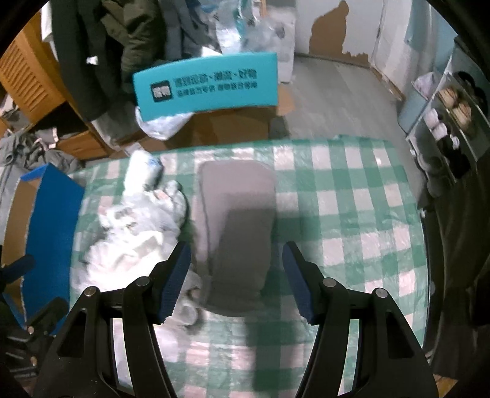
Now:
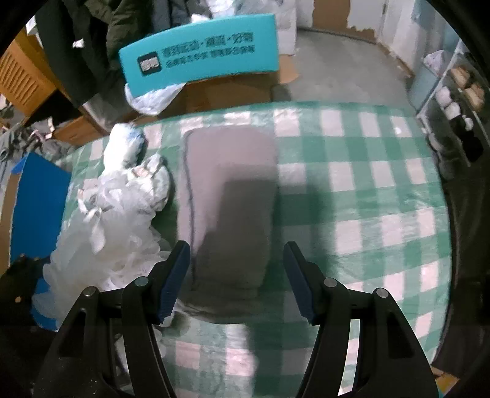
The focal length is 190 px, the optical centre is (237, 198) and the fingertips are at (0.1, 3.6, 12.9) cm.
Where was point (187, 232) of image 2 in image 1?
[204, 247]
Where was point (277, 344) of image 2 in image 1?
[276, 341]
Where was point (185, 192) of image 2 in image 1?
[201, 215]
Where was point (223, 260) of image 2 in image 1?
[233, 268]
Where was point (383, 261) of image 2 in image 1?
[364, 271]
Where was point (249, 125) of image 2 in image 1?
[253, 160]
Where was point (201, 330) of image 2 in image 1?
[211, 329]
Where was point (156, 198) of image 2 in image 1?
[175, 217]
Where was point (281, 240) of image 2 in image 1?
[277, 254]
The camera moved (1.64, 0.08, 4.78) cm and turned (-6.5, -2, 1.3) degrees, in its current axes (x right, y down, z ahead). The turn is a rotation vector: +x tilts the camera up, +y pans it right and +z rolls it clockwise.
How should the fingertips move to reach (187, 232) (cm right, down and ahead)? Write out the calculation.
Same point in image 1: (204, 247)
Lens distortion: small
Corrected for the turn = (204, 247) rotated by (6.5, 2, -1.3) degrees = (212, 225)
Shift in x = 212 - 187 = 25 px
Pixels from centre = 212 - 237 = -25 px
Depth = (focal length * move right - pixels from centre * move ahead) / shift = (190 * 1.64 - (-25) * 4.78) / 25 = (311.6 - (-119.5)) / 25 = 431.1 / 25 = 17.2 cm
Right of the camera ≈ -4.7 cm
Down from the camera ≈ 3.3 cm
From the fingertips = (right, down, depth) - fingertips = (-4.7, 3.3, 17.2) - (0.1, 3.6, 12.9) = (-4.8, -0.3, 4.3) cm
Between the fingers? no
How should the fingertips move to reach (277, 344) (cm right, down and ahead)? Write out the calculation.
Same point in image 1: (276, 341)
Lens distortion: significant, but it mostly cancels in the depth
Corrected for the turn = (276, 341) rotated by (6.5, 2, -1.3) degrees = (283, 310)
Shift in y = 310 - 344 = -34 px
Pixels from centre = 310 - 198 = 112 px
Depth = (focal length * move down - pixels from centre * move ahead) / shift = (190 * 0.08 - 112 * 4.78) / (-34) = (15.2 - 535.36) / (-34) = -520.16 / (-34) = 15.3 cm
Right of the camera ≈ 4.3 cm
Down from the camera ≈ 15.6 cm
From the fingertips = (right, down, depth) - fingertips = (4.3, 15.6, 15.3) - (0.1, 3.6, 12.9) = (4.2, 12.0, 2.4) cm
Between the fingers? no
